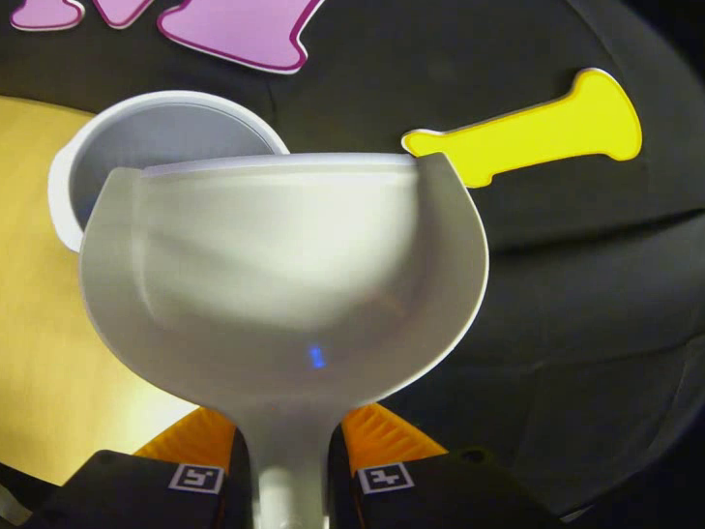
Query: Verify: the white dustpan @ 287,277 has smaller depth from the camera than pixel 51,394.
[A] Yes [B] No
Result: A
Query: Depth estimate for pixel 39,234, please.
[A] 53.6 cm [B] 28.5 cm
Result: B
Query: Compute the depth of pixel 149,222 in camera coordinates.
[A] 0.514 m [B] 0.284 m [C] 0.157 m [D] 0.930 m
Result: C
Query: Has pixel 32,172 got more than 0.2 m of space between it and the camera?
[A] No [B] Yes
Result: B
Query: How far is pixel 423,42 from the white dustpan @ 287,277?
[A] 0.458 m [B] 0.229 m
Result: B
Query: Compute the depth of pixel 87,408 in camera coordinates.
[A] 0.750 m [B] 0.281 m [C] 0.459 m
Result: B
